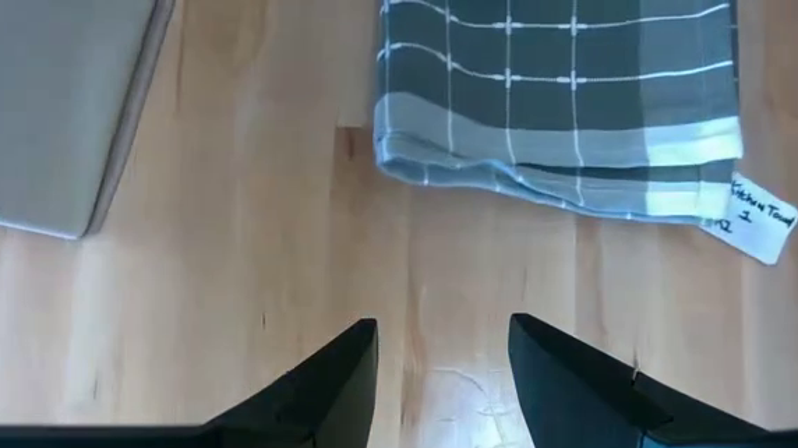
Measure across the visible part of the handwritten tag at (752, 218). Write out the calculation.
Actual size ≈ 3.6 cm
Edges: (735, 247), (769, 192)
Size in pixels = √((769 − 735)² + (247 − 192)²) = 65 px
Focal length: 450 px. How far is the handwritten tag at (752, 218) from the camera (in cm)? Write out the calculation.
Distance = focal length × actual size ÷ size in pixels = 450 × 3.6 ÷ 65 = 24.9 cm
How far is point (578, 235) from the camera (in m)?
0.237
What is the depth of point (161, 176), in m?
0.243
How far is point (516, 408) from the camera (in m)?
0.228
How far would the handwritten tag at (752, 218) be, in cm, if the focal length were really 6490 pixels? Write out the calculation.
Distance = focal length × actual size ÷ size in pixels = 6490 × 3.6 ÷ 65 = 359.4 cm
